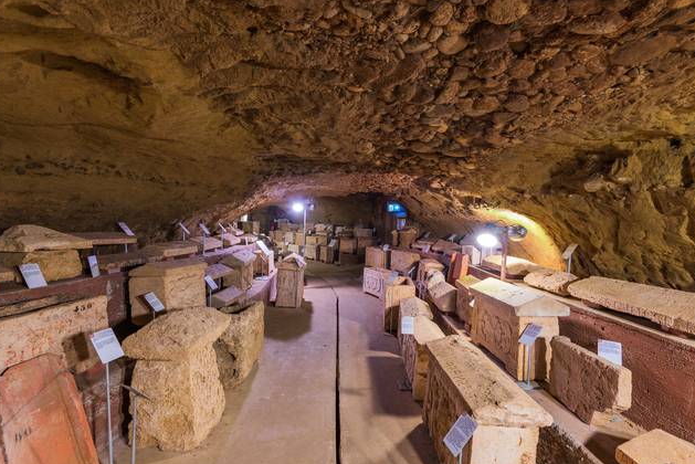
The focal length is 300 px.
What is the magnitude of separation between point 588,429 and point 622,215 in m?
2.51

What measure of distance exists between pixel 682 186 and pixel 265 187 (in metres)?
6.34

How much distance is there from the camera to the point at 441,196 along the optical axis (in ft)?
22.2

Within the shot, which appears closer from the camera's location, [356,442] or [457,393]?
[457,393]

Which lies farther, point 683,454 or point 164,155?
point 164,155

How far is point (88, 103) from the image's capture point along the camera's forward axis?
2.78m

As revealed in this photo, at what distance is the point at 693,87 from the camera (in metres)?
2.22

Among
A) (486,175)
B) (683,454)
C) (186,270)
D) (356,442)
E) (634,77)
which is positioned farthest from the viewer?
(486,175)

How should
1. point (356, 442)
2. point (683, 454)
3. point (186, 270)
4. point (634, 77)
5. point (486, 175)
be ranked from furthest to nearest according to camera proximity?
1. point (486, 175)
2. point (186, 270)
3. point (356, 442)
4. point (634, 77)
5. point (683, 454)

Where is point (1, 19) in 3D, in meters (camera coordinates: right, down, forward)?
(-1.97, -1.21, 1.86)

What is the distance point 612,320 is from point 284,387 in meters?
3.80

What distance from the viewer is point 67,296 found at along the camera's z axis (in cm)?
275

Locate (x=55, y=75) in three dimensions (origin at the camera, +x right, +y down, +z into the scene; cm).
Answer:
(-223, -120, 247)

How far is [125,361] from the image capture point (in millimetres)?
2988

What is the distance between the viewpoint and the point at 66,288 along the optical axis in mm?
2815

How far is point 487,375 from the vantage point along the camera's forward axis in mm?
2377

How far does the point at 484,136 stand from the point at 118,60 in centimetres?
356

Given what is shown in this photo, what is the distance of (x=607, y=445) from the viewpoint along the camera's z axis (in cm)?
234

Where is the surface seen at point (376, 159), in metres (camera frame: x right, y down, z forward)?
(0.51, -1.21, 5.08)

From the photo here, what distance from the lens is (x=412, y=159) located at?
493 centimetres

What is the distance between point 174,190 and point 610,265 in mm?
6427

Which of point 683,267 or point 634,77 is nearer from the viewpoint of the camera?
point 634,77

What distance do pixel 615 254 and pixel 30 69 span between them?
625 cm
